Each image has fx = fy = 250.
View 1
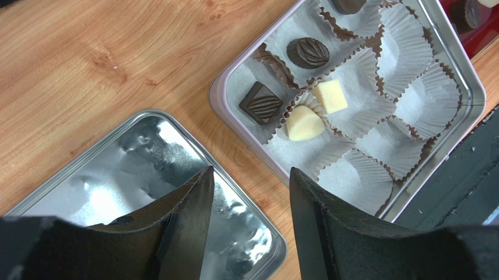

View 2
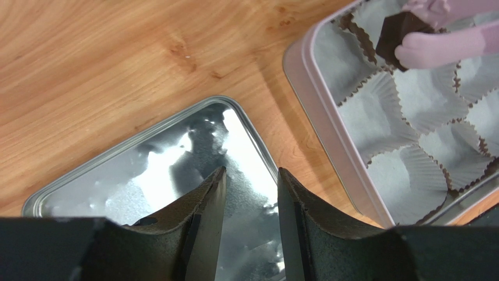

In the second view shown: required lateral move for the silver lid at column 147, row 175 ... Left
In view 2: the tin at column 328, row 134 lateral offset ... 0.060 metres right
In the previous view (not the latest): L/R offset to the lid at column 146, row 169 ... 0.083 metres left
